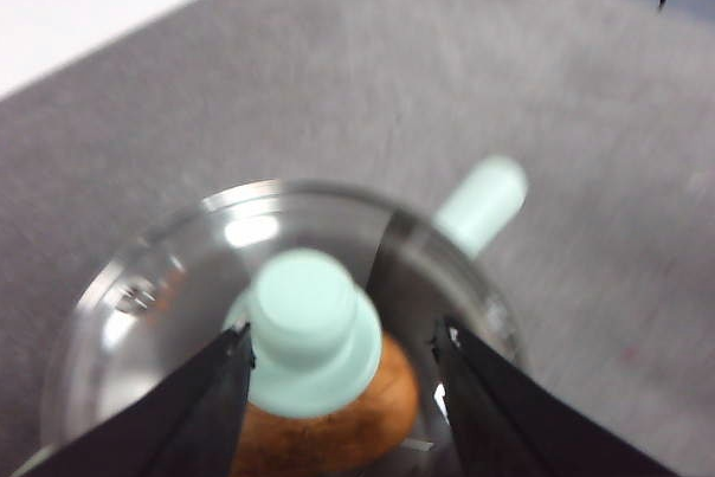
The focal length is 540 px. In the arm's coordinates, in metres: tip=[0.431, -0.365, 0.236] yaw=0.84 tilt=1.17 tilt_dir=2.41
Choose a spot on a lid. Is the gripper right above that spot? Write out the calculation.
Lid: pixel (159, 303)
Going straight down, the gripper lands at: (349, 476)
Gap right in the image ~ -0.071 m
Gap up in the image ~ 0.054 m
Image right, in the arm's axes = (cos(yaw), sin(yaw)) = (cos(0.84), sin(0.84)) = (0.667, 0.745)
Image up, in the arm's axes = (-sin(yaw), cos(yaw)) = (-0.745, 0.667)
Move = gap right * image right + gap up * image up = -0.071 * (0.667, 0.745) + 0.054 * (-0.745, 0.667) = (-0.088, -0.017) m
Goal = tip + move = (0.431, -0.365) + (-0.088, -0.017) = (0.343, -0.382) m
Length of the move = sqrt((-0.088)**2 + (-0.017)**2) = 0.090 m
Lined up (within 0.02 m)? 0.090 >= 0.02, so no
